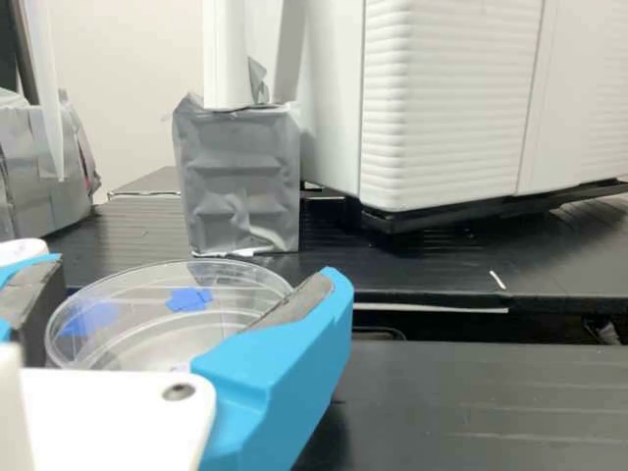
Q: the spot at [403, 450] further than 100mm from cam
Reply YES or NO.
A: YES
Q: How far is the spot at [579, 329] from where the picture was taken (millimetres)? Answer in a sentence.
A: Measured from the camera, the spot at [579, 329] is 271mm away.
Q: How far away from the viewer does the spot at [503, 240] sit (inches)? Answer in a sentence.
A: The depth of the spot at [503, 240] is 14.1in.
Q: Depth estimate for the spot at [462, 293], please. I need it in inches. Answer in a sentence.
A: The distance between the lens and the spot at [462, 293] is 10.6in.
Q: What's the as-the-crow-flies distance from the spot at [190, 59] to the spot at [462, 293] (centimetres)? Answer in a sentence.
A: The spot at [190, 59] and the spot at [462, 293] sit about 79.3cm from each other.
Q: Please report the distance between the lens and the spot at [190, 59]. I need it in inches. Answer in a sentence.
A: The range from the camera to the spot at [190, 59] is 34.1in.
